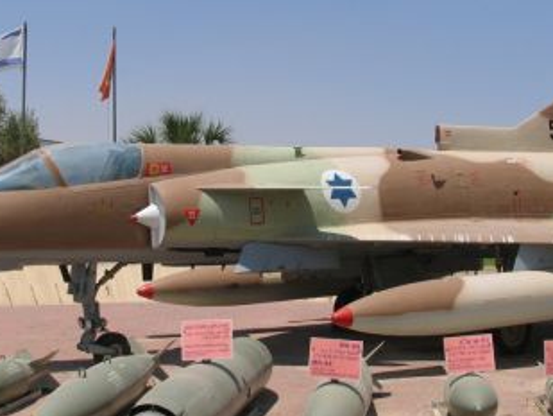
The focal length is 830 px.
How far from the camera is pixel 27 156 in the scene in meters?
11.7

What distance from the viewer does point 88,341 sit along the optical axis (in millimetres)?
11516

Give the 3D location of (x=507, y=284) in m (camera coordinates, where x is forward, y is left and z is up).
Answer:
(11.33, -3.16, -1.04)

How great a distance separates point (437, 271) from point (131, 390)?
6966 millimetres

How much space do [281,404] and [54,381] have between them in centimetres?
318

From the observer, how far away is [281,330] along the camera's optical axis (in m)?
15.2

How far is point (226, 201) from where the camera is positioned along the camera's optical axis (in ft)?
38.7

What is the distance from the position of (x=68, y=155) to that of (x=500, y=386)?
6.56 m

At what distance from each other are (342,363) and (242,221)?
4290 millimetres

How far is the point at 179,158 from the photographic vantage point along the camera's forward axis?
12.3 metres

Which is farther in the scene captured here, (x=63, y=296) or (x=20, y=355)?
(x=63, y=296)

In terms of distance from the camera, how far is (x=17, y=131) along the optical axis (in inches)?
1421

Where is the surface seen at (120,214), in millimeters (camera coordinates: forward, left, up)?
(11636, 2173, -87)

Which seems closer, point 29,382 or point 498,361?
point 29,382

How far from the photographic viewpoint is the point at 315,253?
1254 centimetres

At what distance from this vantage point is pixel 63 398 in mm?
7641

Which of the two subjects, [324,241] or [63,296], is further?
[63,296]

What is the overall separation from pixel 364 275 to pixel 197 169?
3.39m

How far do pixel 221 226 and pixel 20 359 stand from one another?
3.34 m

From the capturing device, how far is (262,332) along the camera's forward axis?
15.1 m

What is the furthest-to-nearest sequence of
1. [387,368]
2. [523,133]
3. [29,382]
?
[523,133] > [387,368] > [29,382]

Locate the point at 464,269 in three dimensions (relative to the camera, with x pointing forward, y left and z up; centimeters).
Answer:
(1421, -322, -106)

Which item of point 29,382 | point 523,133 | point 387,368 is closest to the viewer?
point 29,382
